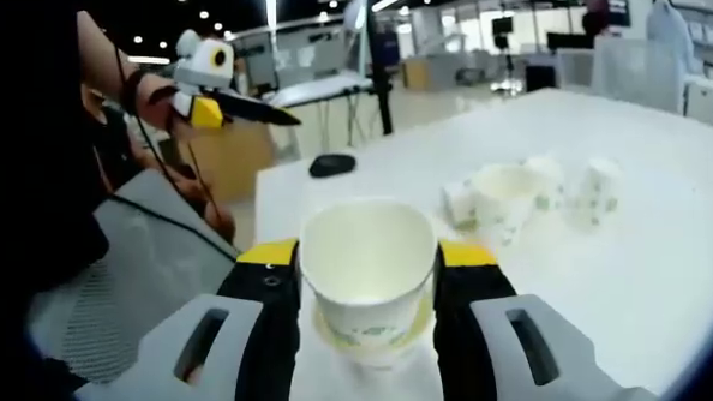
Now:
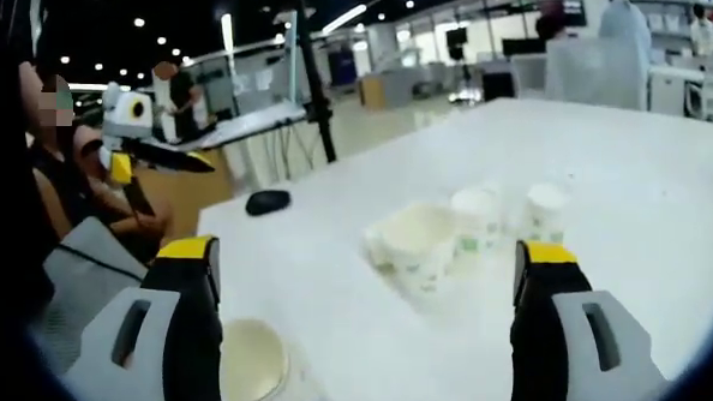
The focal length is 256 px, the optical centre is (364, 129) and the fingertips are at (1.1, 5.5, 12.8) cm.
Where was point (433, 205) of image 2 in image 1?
[513, 167]
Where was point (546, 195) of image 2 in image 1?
[605, 165]
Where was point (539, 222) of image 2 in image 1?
[598, 188]
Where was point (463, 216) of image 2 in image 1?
[539, 177]
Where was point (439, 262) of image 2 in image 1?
[520, 216]
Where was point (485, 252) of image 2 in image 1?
[553, 212]
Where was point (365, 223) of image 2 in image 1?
[435, 187]
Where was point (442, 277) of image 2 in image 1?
[519, 231]
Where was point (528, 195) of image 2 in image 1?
[589, 164]
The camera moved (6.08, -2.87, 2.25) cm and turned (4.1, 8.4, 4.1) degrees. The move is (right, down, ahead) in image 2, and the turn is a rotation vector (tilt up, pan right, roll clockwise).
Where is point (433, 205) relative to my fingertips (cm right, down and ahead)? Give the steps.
Match in image 1: (513, 167)
Lens distortion: too large to triangulate
Depth ≈ 24.4 cm
Right of the camera ≈ 7.0 cm
Down from the camera ≈ 7.7 cm
Offset = (right, down, depth) - fingertips = (7.0, 7.7, 24.4) - (1.1, 5.5, 12.8) = (5.9, 2.2, 11.6) cm
Between the fingers? no
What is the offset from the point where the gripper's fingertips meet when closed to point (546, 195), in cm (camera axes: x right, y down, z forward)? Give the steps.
Match in image 1: (605, 165)
Lens distortion: too large to triangulate
Depth ≈ 20.2 cm
Right of the camera ≈ 18.2 cm
Down from the camera ≈ 6.5 cm
Offset = (right, down, depth) - fingertips = (18.2, 6.5, 20.2) - (1.1, 5.5, 12.8) = (17.1, 1.0, 7.4) cm
Between the fingers? no
